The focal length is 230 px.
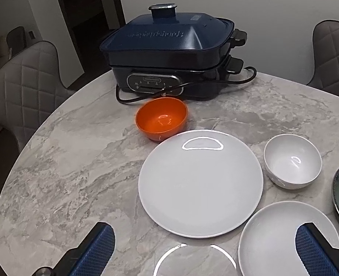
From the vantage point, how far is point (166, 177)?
1.355ft

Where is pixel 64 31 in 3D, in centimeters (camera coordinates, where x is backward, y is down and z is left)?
(-187.4, -103.3, 104.3)

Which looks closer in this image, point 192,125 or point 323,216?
point 323,216

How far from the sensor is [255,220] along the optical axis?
0.326m

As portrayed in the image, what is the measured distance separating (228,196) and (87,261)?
32.3 cm

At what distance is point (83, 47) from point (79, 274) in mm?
3143

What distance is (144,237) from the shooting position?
0.350m

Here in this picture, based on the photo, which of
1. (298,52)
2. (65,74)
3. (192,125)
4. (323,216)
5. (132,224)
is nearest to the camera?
(323,216)

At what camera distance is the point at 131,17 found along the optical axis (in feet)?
3.805

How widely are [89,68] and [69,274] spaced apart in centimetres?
246.6

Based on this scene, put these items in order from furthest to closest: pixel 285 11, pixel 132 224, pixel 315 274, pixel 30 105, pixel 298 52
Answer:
pixel 30 105
pixel 298 52
pixel 285 11
pixel 132 224
pixel 315 274

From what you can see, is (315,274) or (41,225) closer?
(315,274)

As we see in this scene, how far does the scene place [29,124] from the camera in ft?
3.030

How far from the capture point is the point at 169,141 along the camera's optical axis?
1.503ft

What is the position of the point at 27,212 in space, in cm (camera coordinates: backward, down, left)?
(-42.1, 15.2, 32.6)

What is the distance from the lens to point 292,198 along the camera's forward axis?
0.343 metres

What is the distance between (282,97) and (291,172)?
0.748 ft

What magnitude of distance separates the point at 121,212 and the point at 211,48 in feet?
1.173

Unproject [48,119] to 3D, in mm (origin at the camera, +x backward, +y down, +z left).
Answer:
(-621, -61, 368)

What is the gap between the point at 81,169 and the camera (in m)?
0.471

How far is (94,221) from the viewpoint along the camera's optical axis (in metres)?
0.385

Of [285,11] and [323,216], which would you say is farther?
[285,11]

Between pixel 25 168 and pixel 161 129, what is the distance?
1.246 feet
